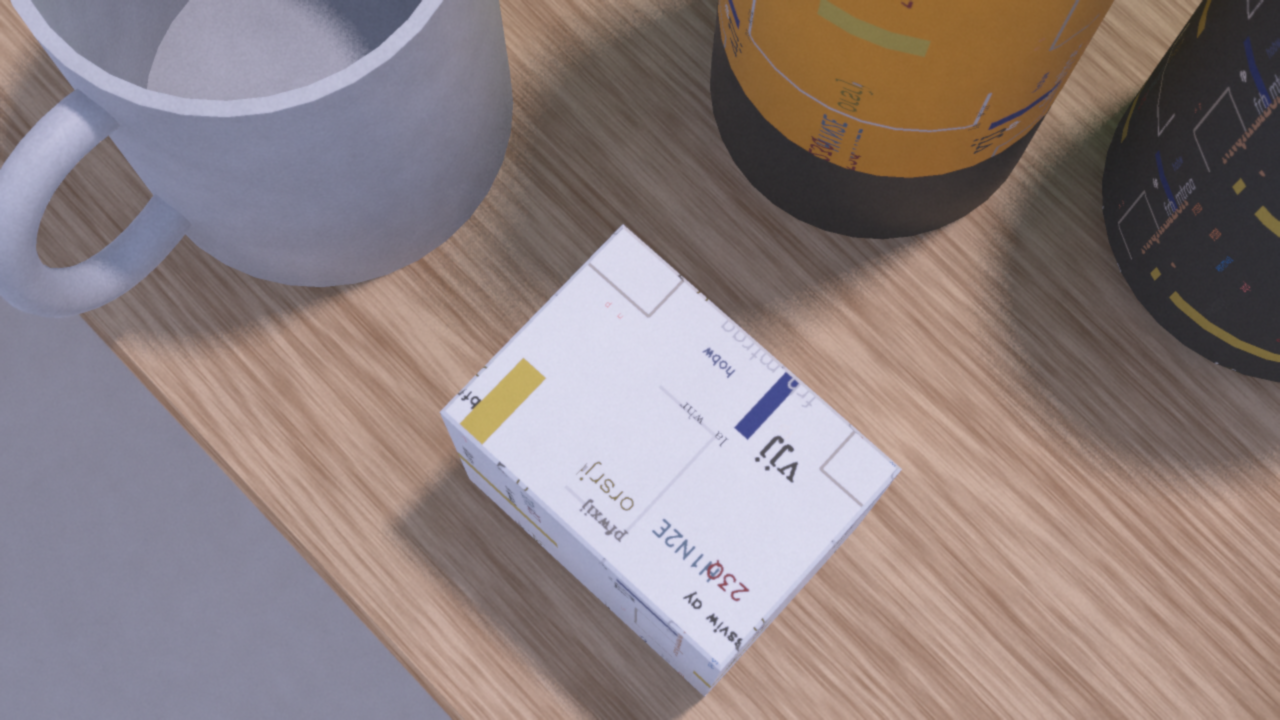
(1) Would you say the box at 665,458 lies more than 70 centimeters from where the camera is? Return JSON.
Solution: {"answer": false}
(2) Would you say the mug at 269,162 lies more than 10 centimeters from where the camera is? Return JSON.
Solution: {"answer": true}
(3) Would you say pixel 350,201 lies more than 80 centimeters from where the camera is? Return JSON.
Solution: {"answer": false}
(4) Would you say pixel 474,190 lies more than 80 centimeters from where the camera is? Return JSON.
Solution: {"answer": false}
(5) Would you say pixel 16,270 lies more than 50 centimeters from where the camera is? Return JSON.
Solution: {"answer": false}
